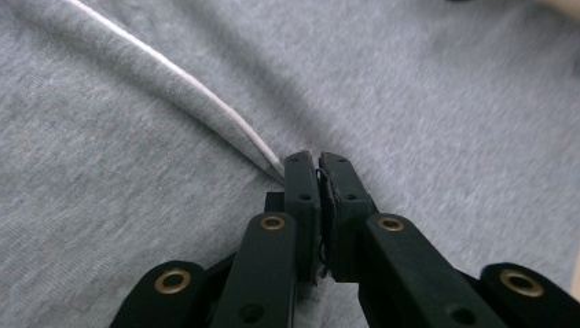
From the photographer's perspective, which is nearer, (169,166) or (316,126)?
(169,166)

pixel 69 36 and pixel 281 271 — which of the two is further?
pixel 69 36

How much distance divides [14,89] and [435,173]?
0.18 m

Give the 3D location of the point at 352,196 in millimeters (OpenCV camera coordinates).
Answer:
(17, 9, 82)

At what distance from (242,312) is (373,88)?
0.13 m

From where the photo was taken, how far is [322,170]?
0.336 ft

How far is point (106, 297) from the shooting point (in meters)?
0.10

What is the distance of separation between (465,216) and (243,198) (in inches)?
4.28

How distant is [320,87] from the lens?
0.472 ft

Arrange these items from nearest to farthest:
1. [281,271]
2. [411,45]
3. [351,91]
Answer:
[281,271] → [351,91] → [411,45]

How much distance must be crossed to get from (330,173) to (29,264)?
0.10 meters

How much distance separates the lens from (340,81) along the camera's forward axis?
148 mm

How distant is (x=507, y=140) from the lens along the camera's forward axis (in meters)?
0.17

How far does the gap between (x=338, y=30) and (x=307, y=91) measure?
4.6cm

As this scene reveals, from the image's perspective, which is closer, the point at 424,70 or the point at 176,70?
the point at 176,70

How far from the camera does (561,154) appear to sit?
0.17 meters

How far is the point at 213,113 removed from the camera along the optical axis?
0.10m

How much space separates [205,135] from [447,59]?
0.504 ft

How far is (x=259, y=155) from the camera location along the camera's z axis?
10.0cm

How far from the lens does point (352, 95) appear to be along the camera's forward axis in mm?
148

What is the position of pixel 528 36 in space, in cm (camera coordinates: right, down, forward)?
(16.6, -8.9, 20.6)

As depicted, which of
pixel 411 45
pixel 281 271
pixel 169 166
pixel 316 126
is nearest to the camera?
pixel 281 271

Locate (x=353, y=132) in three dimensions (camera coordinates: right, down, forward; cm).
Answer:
(3.0, -1.5, 14.0)
